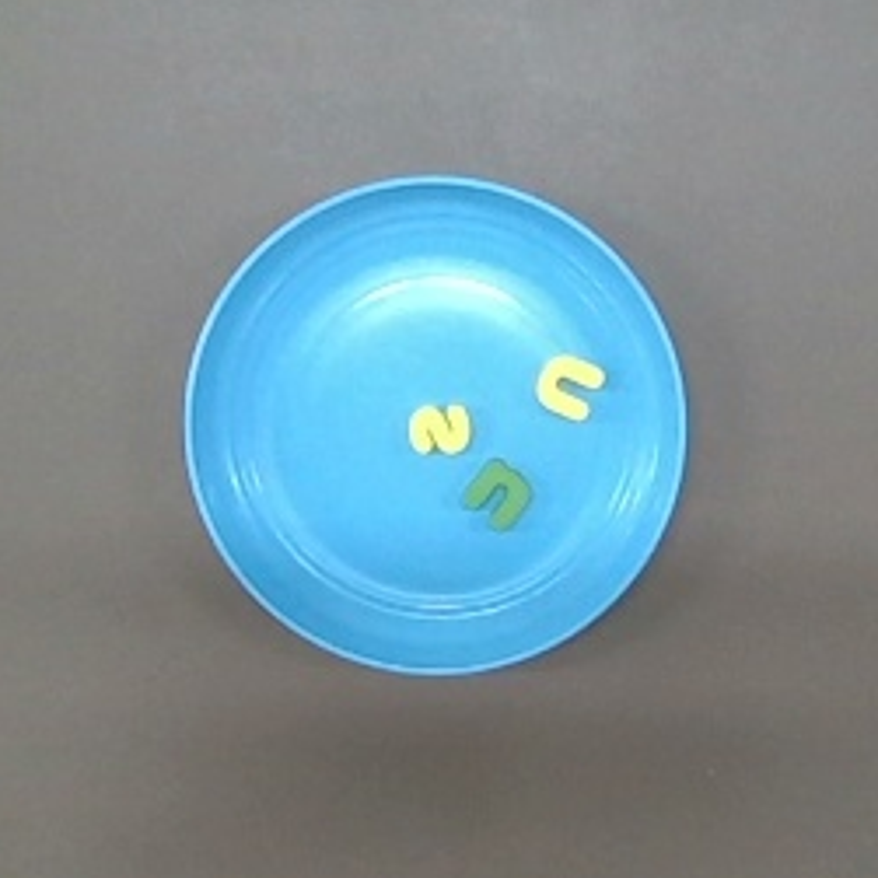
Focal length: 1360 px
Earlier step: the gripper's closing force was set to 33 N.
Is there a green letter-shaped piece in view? Yes, there is
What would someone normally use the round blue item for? Serving or holding food
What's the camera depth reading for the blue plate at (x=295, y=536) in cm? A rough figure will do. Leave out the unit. 55
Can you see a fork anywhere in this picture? No, there is no fork in view.
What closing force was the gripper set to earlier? The gripper's closing force was set to 33 N.
